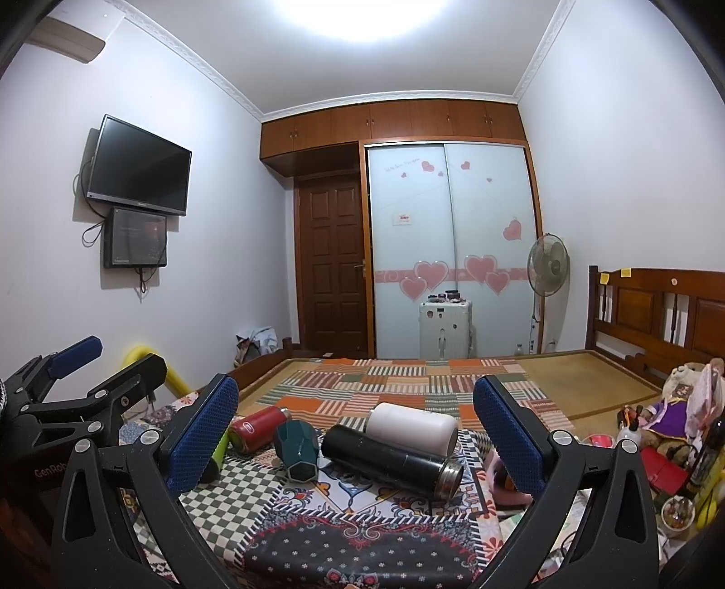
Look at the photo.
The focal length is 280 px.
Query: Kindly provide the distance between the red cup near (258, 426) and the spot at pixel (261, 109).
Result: 2.85m
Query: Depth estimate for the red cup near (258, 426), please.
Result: 0.43m
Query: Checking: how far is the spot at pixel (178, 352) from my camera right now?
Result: 1.45m
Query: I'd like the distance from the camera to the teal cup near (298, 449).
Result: 0.35m
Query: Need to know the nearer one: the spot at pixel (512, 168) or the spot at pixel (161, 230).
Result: The spot at pixel (161, 230)
